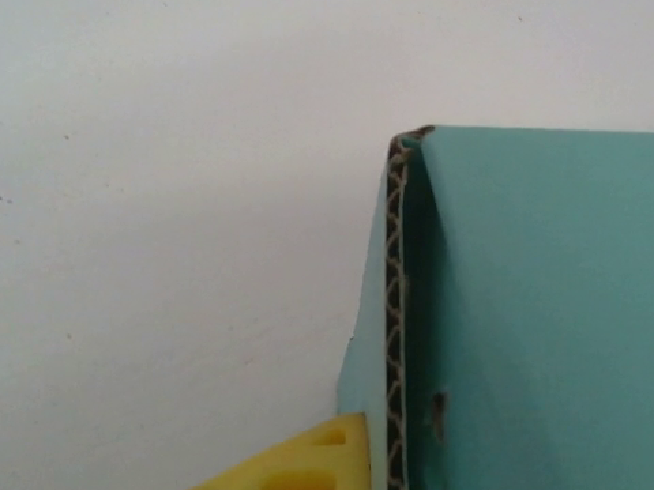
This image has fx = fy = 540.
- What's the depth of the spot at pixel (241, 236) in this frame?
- ~6.4 inches.
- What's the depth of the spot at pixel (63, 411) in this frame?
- ~5.4 inches.
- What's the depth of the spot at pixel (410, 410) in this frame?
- ~2.6 inches.
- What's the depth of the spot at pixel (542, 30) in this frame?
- ~8.6 inches.
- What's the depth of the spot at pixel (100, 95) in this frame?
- ~7.3 inches.
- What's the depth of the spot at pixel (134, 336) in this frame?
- ~5.8 inches.
